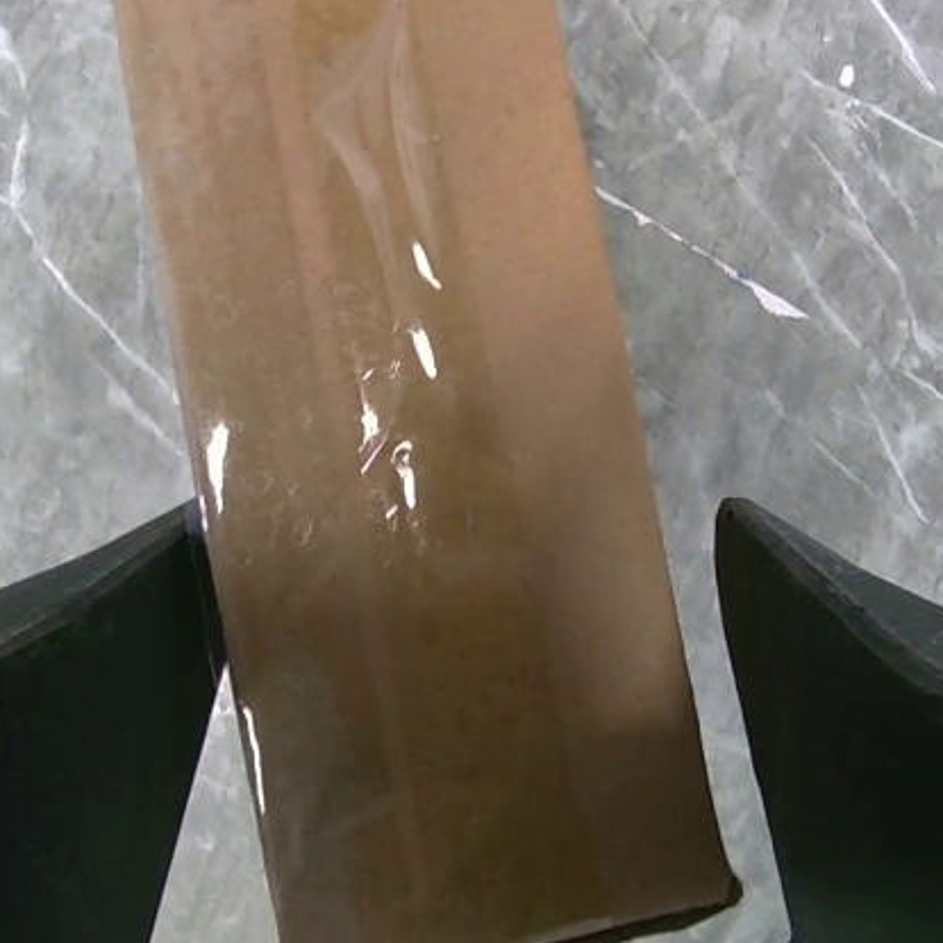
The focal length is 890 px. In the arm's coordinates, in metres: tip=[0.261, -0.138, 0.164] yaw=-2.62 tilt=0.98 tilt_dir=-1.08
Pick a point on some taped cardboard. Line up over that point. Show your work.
Taped cardboard: pixel (476, 757)
Where the gripper would land: (479, 515)
Gap right in the image ≈ 0.000 m
Gap up in the image ≈ -0.031 m
Image right, in the arm's axes = (cos(yaw), sin(yaw)) = (cos(-2.62), sin(-2.62)) = (-0.867, -0.498)
Image up, in the arm's axes = (-sin(yaw), cos(yaw)) = (0.498, -0.867)
Move = gap right × image right + gap up × image up = 0.000 × (-0.867, -0.498) + (-0.031) × (0.498, -0.867) = (-0.015, 0.027) m
Target = tip + move = (0.261, -0.138) + (-0.015, 0.027) = (0.246, -0.111) m
Length of the move = √((-0.015)² + 0.027²) = 0.031 m
Lined up before moving (within 0.02 m)? 0.031 ≥ 0.02, so no
